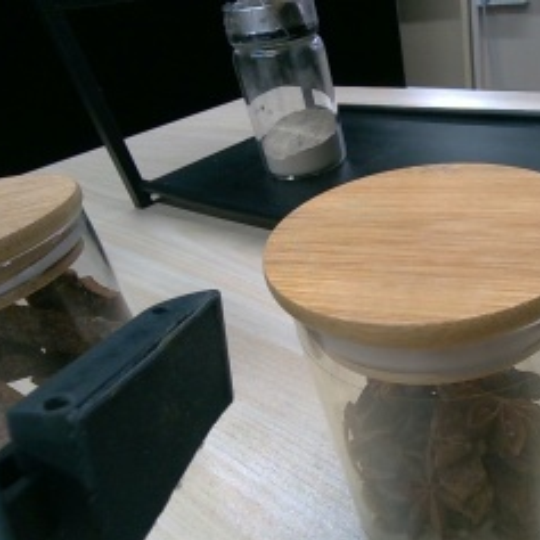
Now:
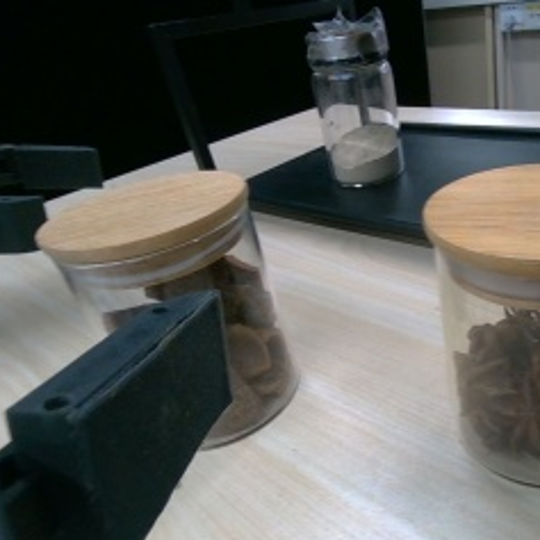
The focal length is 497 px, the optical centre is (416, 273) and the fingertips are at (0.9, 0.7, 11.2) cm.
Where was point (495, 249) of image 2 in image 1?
[332, 305]
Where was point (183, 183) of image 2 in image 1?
[1, 192]
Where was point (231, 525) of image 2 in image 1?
out of view
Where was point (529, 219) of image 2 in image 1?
[400, 253]
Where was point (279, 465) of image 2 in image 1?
out of view
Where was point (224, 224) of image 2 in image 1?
[38, 245]
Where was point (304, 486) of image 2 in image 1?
out of view
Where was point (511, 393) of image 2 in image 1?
[395, 477]
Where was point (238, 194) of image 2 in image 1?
[55, 208]
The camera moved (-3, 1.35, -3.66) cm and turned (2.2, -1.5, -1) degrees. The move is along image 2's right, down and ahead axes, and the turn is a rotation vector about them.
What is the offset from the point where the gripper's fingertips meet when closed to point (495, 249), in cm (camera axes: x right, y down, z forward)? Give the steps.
In image 1: (332, 305)
Lens distortion: small
Corrected for the turn = (332, 305) rotated by (-2.2, 1.5, 1) degrees = (344, 323)
Parallax in x = 344 - 495 = -151 px
Pixels from centre = 344 - 416 = -72 px
Depth = (focal length * move right - pixels from centre * move ahead) / parallax = (497 * (-3) - (-72) * (-3.66)) / (-151) = (-1491 - 263.52) / (-151) = -1754.52 / (-151) = 11.6 cm
Right of the camera = (x - centre x) * depth / focal length = (495 - 416) * 11.6 / 497 = 1.8 cm
Down from the camera = (y - centre y) * depth / focal length = (249 - 273) * 11.6 / 497 = -0.6 cm
Offset = (right, down, depth) - fingertips = (1.8, -0.6, 11.6) - (0.9, 0.7, 11.2) = (0.9, -1.3, 0.4) cm
Between the fingers? maybe
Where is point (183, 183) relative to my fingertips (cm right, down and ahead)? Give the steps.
In image 1: (1, 192)
Lens distortion: small
Corrected for the turn = (1, 192) rotated by (-2.2, 1.5, 1) degrees = (26, 206)
Parallax in x = 26 - 183 = -157 px
Pixels from centre = 26 - 416 = -390 px
Depth = (focal length * move right - pixels from centre * move ahead) / parallax = (497 * (-3) - (-390) * (-3.66)) / (-157) = (-1491 - 1427.4) / (-157) = -2918.4 / (-157) = 18.6 cm
Right of the camera = (x - centre x) * depth / focal length = (183 - 416) * 18.6 / 497 = -8.7 cm
Down from the camera = (y - centre y) * depth / focal length = (183 - 273) * 18.6 / 497 = -3.4 cm
Offset = (right, down, depth) - fingertips = (-8.7, -3.4, 18.6) - (0.9, 0.7, 11.2) = (-9.6, -4.1, 7.4) cm
Between the fingers? no
